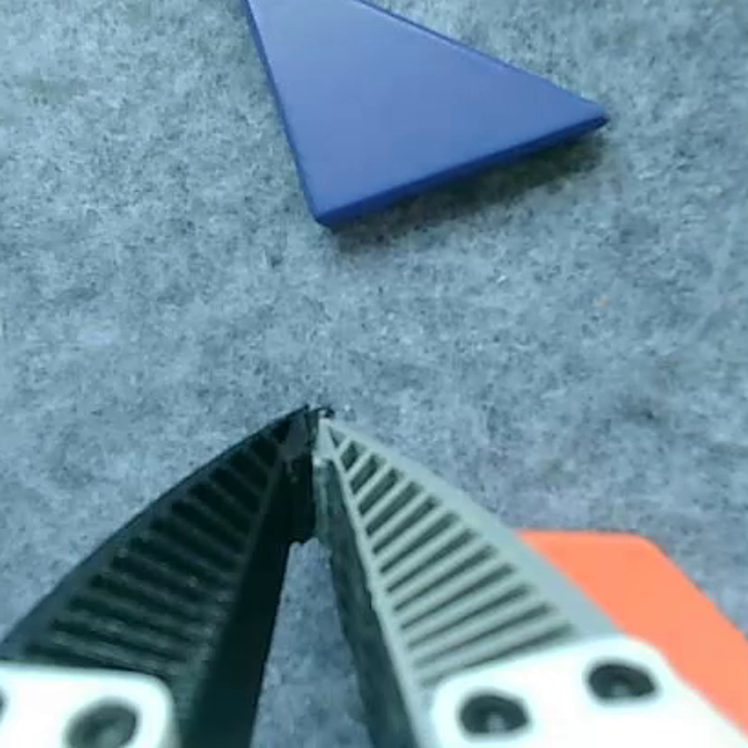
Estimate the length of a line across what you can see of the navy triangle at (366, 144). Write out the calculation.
Physical size ≈ 3.3 cm
Edges: (331, 226), (419, 26)
Size in the image = sqrt((419 - 331)^2 + (226 - 26)^2) = 219 px
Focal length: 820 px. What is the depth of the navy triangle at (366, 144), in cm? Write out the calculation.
Depth = focal length * physical size / size in the image = 820 * 3.3 / 219 = 12.4 cm
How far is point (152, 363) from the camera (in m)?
0.14
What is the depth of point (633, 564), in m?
0.12
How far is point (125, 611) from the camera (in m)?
0.09
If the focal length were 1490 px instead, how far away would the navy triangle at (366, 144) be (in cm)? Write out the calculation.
Depth = focal length * physical size / size in the image = 1490 * 3.3 / 219 = 22.5 cm
